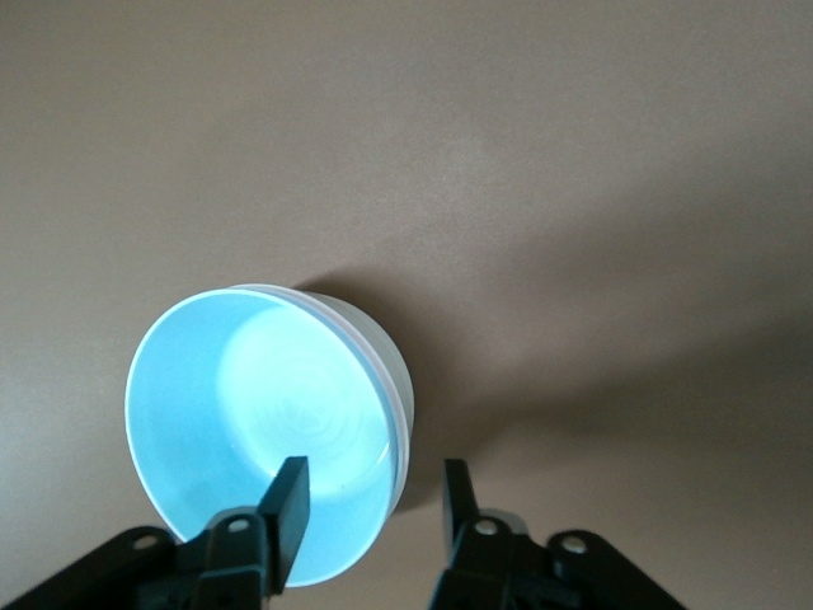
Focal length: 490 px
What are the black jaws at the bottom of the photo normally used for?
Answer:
Gripping and picking up objects
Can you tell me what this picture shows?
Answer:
A light blue, cup-like container with a white outside sits on a plain greyish-brown surface, with two black gripper fingers reaching in from the bottom edge.
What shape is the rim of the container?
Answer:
The rim is round.
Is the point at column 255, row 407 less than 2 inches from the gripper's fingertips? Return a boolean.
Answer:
False
